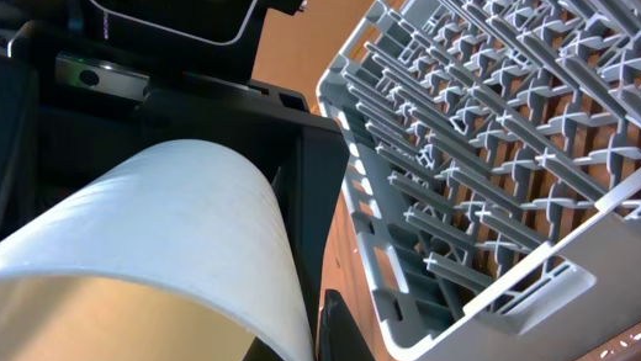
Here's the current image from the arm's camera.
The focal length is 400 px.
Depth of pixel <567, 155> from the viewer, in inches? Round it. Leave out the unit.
13

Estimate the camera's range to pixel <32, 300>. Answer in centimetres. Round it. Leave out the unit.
9

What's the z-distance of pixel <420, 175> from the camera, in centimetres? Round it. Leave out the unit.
45

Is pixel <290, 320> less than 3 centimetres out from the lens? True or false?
false

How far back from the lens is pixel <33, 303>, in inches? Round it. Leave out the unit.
3

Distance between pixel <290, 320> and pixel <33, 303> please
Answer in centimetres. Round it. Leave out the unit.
6

